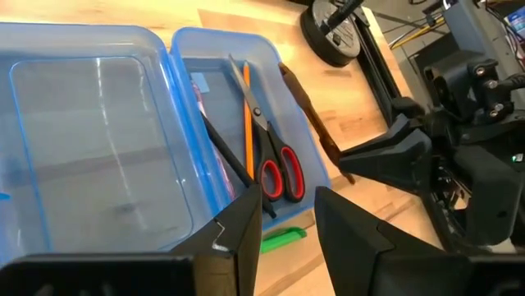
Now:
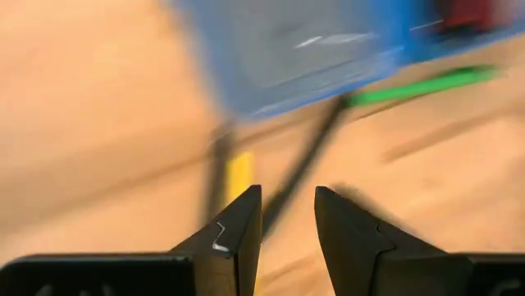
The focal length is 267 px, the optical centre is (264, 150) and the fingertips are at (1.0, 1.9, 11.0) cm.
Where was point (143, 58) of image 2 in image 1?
out of view
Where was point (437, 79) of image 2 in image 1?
[279, 236]
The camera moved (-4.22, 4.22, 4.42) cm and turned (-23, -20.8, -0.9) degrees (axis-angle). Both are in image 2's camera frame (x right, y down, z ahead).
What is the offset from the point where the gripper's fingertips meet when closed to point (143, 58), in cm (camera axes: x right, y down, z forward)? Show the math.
In image 1: out of view, so can't triangulate
Estimated depth ≈ 19.2 cm
Right of the camera = (x - centre x) × depth / focal length = (143 - 264) × 19.2 / 267 = -8.7 cm
Down from the camera = (y - centre y) × depth / focal length = (58 - 150) × 19.2 / 267 = -6.6 cm
From the fingertips = (right, down, depth) - fingertips = (-8.7, -6.6, 19.2) - (1.0, 1.9, 11.0) = (-9.7, -8.5, 8.2) cm
Between the fingers? no
